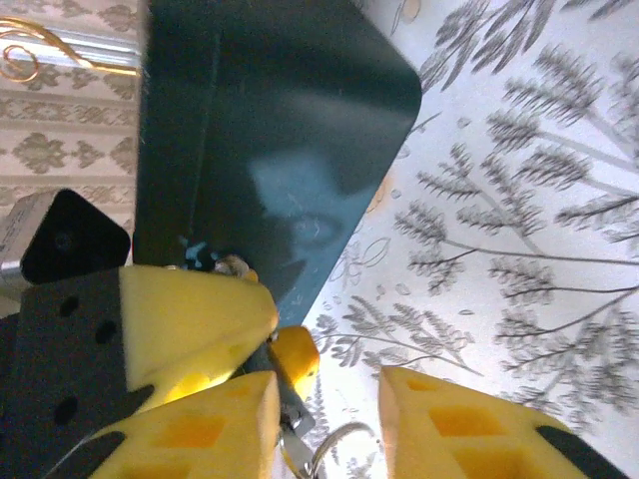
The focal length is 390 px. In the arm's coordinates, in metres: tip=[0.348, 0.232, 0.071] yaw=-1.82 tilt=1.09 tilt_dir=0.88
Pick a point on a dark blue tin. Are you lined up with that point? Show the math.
Dark blue tin: at (270, 140)
Where the gripper would land if lowered straight down: (482, 345)
Error right in the picture ≈ -0.015 m
Error up in the picture ≈ 0.060 m
Picture right, in the arm's axes = (cos(yaw), sin(yaw)) = (cos(-1.82), sin(-1.82)) = (-0.247, -0.969)
Picture up, in the arm's axes = (-sin(yaw), cos(yaw)) = (0.969, -0.247)
Move = error right * picture right + error up * picture up = -0.015 * (-0.247, -0.969) + 0.060 * (0.969, -0.247) = (0.062, 0.000) m
New position = tip + move = (0.348, 0.232) + (0.062, 0.000) = (0.410, 0.232) m
Length of the move = sqrt(0.062^2 + 0.000^2) = 0.062 m
Lined up (within 0.02 m)? 0.062 >= 0.02, so no
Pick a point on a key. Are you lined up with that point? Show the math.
Key: at (292, 417)
Where the gripper would land if lowered straight down: (482, 345)
Error right in the picture ≈ -0.016 m
Error up in the picture ≈ -0.014 m
Picture right, in the arm's axes = (cos(yaw), sin(yaw)) = (cos(-1.82), sin(-1.82)) = (-0.247, -0.969)
Picture up, in the arm's axes = (-sin(yaw), cos(yaw)) = (0.969, -0.247)
Move = error right * picture right + error up * picture up = -0.016 * (-0.247, -0.969) + (-0.014) * (0.969, -0.247) = (-0.010, 0.019) m
New position = tip + move = (0.348, 0.232) + (-0.010, 0.019) = (0.338, 0.251) m
Length of the move = sqrt((-0.010)^2 + 0.019^2) = 0.021 m
Lined up (within 0.02 m)? 0.021 >= 0.02, so no
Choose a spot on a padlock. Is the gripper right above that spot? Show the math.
Padlock: at (236, 265)
Where the gripper would land if lowered straight down: (482, 345)
Error right in the picture ≈ -0.043 m
Error up in the picture ≈ 0.025 m
Picture right, in the arm's axes = (cos(yaw), sin(yaw)) = (cos(-1.82), sin(-1.82)) = (-0.247, -0.969)
Picture up, in the arm's axes = (-sin(yaw), cos(yaw)) = (0.969, -0.247)
Move = error right * picture right + error up * picture up = -0.043 * (-0.247, -0.969) + 0.025 * (0.969, -0.247) = (0.035, 0.035) m
New position = tip + move = (0.348, 0.232) + (0.035, 0.035) = (0.383, 0.267) m
Length of the move = sqrt(0.035^2 + 0.035^2) = 0.049 m
Lined up (within 0.02 m)? 0.049 >= 0.02, so no
